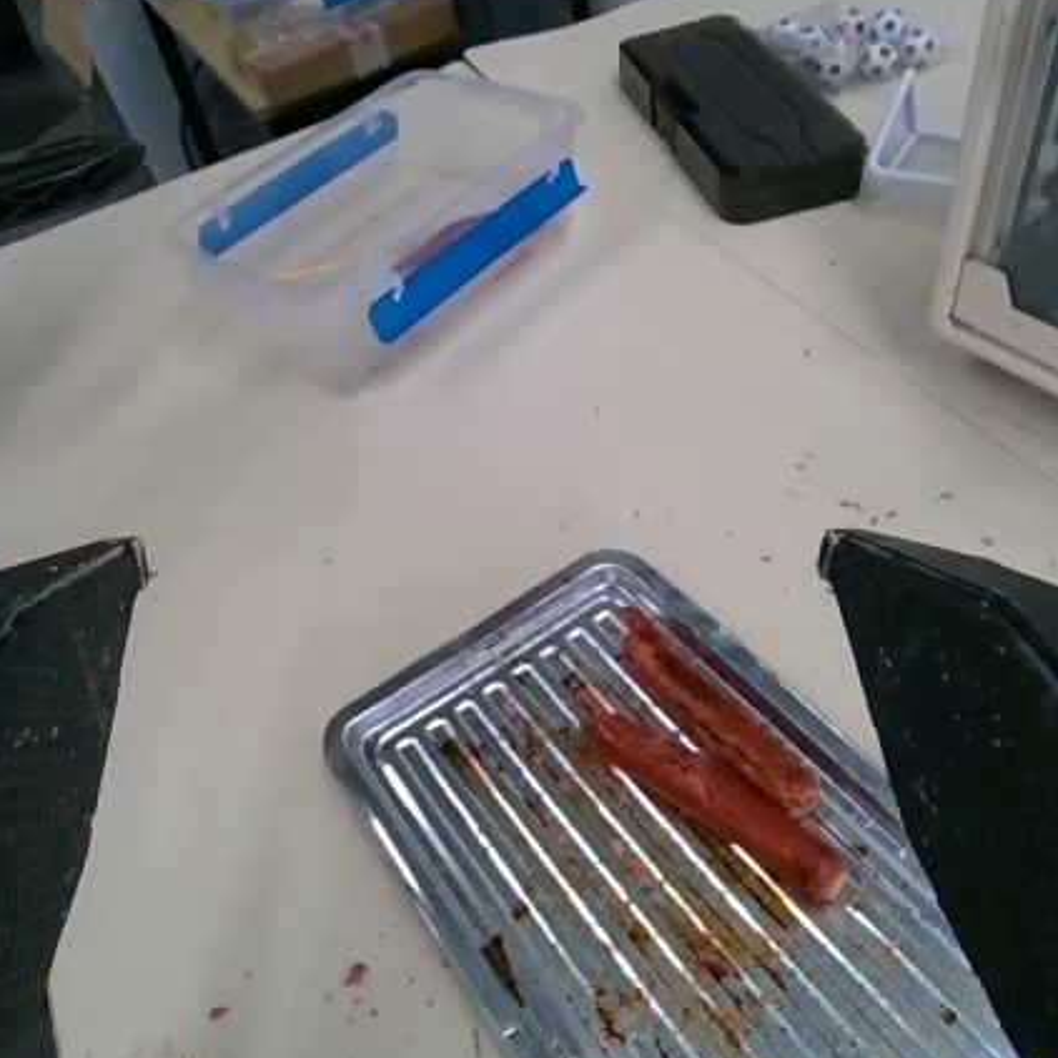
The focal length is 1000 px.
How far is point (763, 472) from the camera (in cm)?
41.2
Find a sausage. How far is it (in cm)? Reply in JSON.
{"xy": [690, 780], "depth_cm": 30.4}
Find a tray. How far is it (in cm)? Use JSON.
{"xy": [628, 951], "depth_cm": 28.6}
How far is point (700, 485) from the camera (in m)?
0.413
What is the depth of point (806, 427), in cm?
42.6
